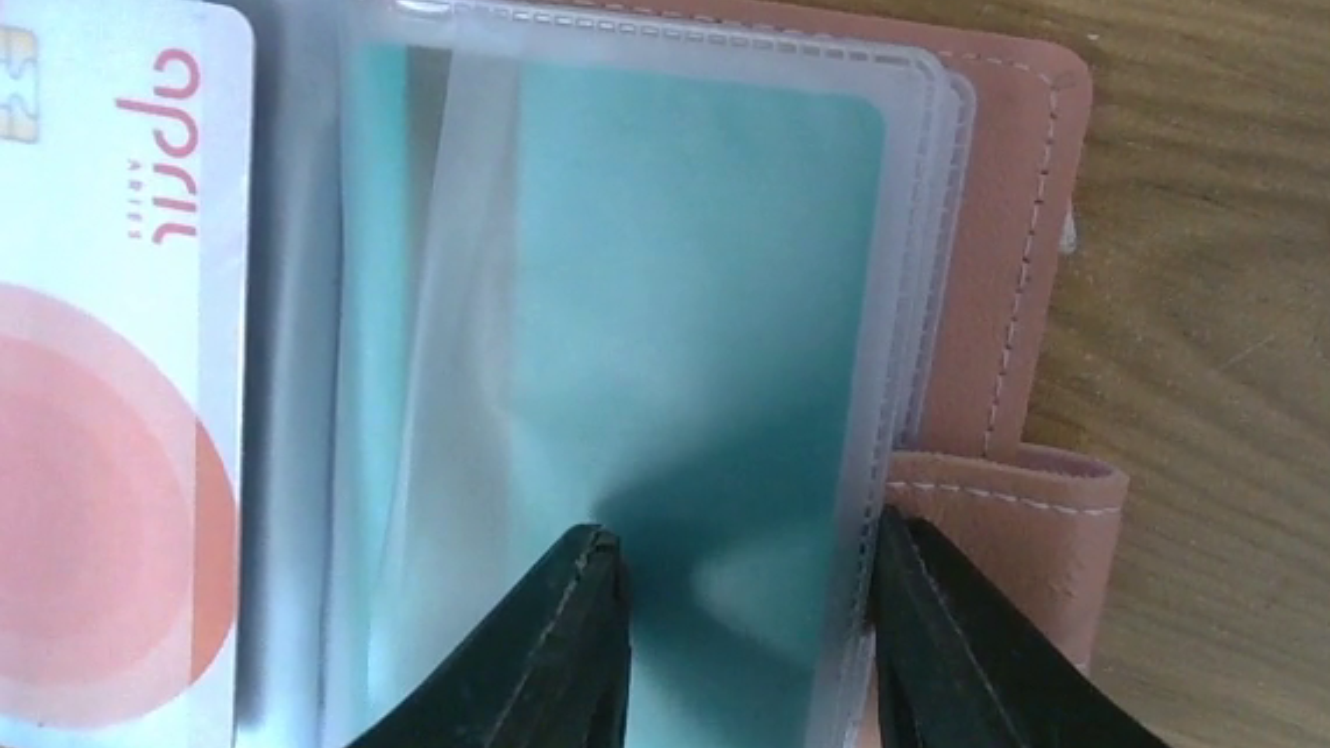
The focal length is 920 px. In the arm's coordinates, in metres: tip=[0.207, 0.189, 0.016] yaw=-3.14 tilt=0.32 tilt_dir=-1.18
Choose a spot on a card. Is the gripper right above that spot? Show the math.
Card: pixel (126, 87)
Going straight down, the gripper lands at: (753, 573)
Gap right in the picture ≈ -0.061 m
Gap up in the picture ≈ 0.051 m
Picture right, in the arm's axes = (cos(yaw), sin(yaw)) = (cos(-3.14), sin(-3.14)) = (-1.000, -0.002)
Picture up, in the arm's axes = (-sin(yaw), cos(yaw)) = (0.002, -1.000)
Move = gap right * picture right + gap up * picture up = -0.061 * (-1.000, -0.002) + 0.051 * (0.002, -1.000) = (0.061, -0.051) m
Goal = tip + move = (0.207, 0.189) + (0.061, -0.051) = (0.268, 0.138) m
Length of the move = sqrt(0.061^2 + (-0.051)^2) = 0.080 m
Lined up (within 0.02 m)? 0.080 >= 0.02, so no
